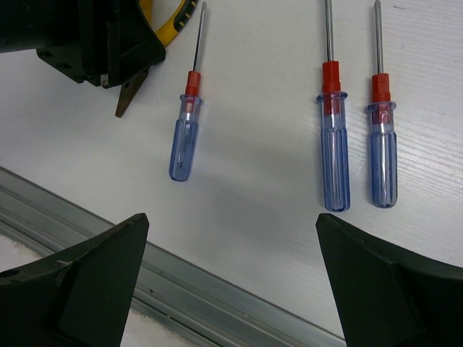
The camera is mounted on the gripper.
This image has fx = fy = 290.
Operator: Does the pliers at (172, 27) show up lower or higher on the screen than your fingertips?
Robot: The pliers at (172, 27) is higher in the image.
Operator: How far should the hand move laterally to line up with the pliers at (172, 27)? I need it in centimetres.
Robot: 5.5 centimetres to the left, roughly.
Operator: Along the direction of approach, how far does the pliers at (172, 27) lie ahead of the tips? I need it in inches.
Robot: Approximately 7.8 inches.
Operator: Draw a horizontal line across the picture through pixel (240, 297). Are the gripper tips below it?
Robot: No.
